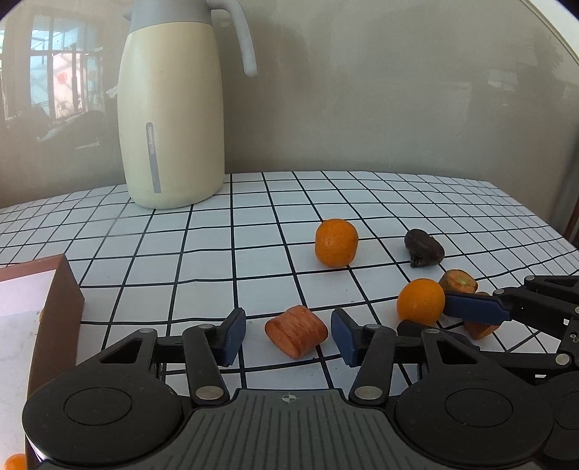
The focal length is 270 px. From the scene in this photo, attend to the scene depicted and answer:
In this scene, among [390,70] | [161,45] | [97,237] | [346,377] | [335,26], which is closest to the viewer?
[346,377]

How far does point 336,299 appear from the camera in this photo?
0.195 meters

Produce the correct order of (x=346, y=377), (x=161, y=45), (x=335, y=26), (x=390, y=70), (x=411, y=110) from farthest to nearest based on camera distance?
(x=411, y=110), (x=390, y=70), (x=335, y=26), (x=161, y=45), (x=346, y=377)

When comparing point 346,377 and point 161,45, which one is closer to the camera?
point 346,377

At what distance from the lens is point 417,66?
1.186 feet

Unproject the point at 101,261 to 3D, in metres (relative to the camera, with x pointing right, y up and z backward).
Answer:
(-0.178, -0.011, -0.212)

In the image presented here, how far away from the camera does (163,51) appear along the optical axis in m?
0.197

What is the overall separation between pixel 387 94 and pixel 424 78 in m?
0.091

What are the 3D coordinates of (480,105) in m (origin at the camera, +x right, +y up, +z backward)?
(0.411, 0.312, -0.414)

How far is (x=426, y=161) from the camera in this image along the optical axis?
18.70 inches

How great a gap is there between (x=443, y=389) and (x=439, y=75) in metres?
0.542

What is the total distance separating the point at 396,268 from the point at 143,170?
27.8 centimetres

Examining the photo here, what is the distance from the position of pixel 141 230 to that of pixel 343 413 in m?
0.273

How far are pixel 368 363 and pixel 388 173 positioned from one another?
434 millimetres

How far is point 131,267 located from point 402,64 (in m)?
0.498

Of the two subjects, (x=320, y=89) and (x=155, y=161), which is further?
(x=320, y=89)

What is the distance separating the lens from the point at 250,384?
13.6cm

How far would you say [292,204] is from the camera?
0.318 meters

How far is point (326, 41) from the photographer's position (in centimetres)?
32.6

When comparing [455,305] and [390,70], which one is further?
[390,70]

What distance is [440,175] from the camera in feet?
1.635

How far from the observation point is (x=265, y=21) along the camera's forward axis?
29.4 centimetres

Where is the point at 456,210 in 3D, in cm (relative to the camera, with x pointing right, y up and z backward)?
(24.8, 5.8, -34.4)
